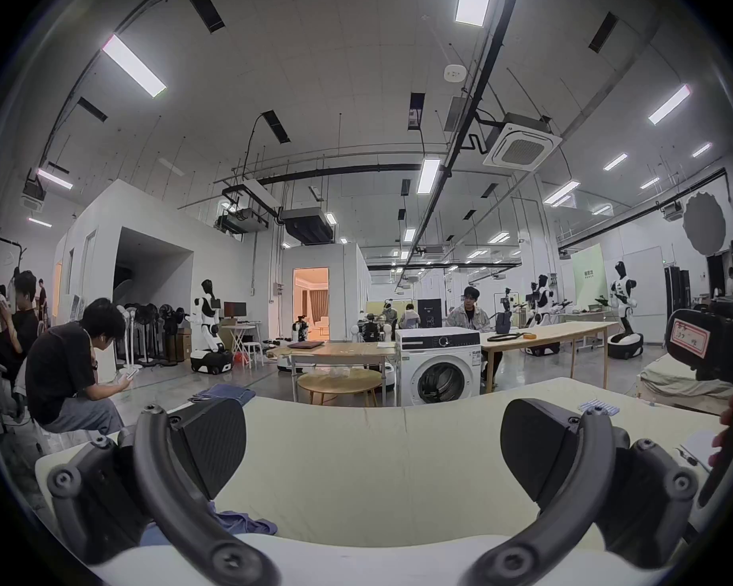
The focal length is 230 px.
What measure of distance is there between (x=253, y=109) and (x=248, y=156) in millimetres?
1791

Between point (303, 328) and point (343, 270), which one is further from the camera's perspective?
point (343, 270)

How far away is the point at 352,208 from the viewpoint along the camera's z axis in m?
8.63

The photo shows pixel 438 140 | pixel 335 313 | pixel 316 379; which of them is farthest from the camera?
pixel 335 313

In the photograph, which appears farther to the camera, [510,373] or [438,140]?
[438,140]

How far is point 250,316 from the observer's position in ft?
19.07

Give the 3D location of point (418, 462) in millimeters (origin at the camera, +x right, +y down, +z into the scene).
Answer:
(152, 500, 536)

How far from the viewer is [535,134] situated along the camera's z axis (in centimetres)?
204.0

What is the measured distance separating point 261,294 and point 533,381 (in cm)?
638.1

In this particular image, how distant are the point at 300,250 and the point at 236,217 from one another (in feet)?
7.47

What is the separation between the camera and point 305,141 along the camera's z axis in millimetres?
4818

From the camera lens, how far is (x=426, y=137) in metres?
4.78

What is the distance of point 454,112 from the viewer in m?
3.79

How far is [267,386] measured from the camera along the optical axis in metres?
2.82

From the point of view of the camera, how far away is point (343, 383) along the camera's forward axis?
1.80m

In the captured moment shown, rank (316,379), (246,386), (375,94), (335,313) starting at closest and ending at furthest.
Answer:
1. (316,379)
2. (246,386)
3. (375,94)
4. (335,313)

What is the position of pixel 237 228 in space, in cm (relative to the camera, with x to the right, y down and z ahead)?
(-359.4, -177.4, 550.6)

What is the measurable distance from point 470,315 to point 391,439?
2414mm

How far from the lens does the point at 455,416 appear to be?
2.662ft

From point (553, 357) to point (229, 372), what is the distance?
226.85 inches

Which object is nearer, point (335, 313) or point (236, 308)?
point (236, 308)

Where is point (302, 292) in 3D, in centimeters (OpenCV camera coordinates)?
(-198.3, -1.5, 679.8)

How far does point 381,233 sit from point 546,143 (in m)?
7.80
